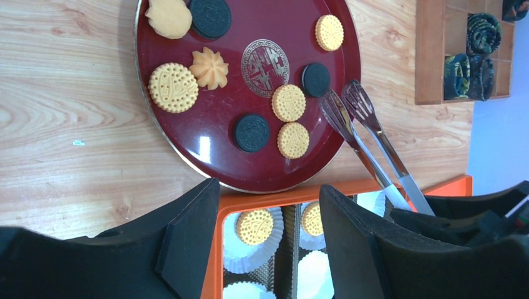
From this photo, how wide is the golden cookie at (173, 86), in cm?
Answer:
5
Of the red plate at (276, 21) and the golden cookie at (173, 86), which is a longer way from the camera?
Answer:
red plate
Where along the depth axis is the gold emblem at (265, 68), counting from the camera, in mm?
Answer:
332
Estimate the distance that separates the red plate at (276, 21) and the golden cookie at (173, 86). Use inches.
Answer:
6
